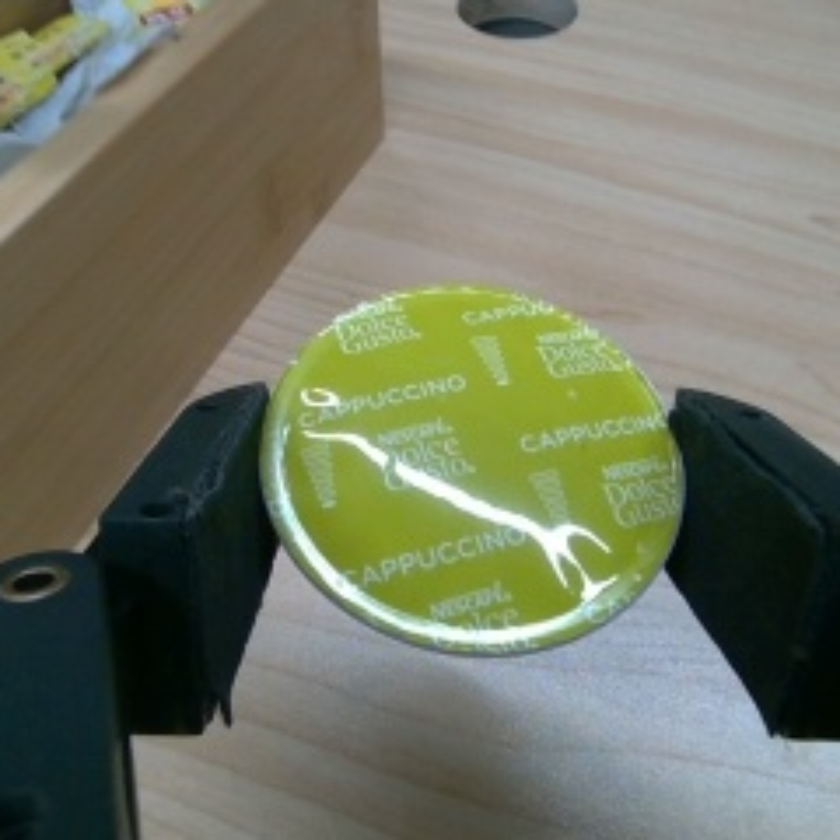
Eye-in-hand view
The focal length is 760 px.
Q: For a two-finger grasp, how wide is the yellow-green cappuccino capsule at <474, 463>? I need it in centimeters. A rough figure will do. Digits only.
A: 5
